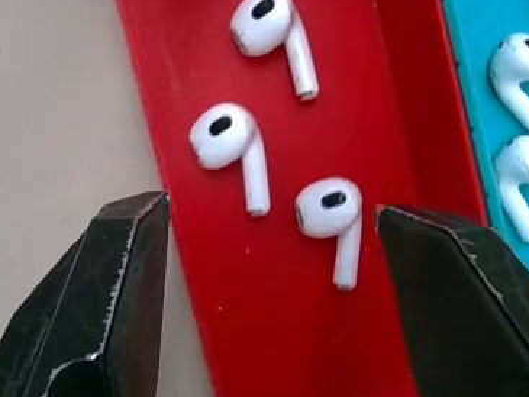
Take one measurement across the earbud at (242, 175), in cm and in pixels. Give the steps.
Actual span ≈ 3.1 cm
Opposite edges: (211, 107), (260, 215)
Span in pixels = √((260 − 211)² + (215 − 107)²) = 119 px
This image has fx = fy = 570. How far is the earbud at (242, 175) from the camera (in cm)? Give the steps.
Depth = focal length × actual span ÷ span in pixels = 570 × 3.1 ÷ 119 = 14.8 cm
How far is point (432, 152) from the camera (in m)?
0.149
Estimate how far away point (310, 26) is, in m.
0.157
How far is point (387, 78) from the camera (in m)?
0.159
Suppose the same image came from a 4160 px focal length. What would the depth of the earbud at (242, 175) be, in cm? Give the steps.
Depth = focal length × actual span ÷ span in pixels = 4160 × 3.1 ÷ 119 = 108.4 cm
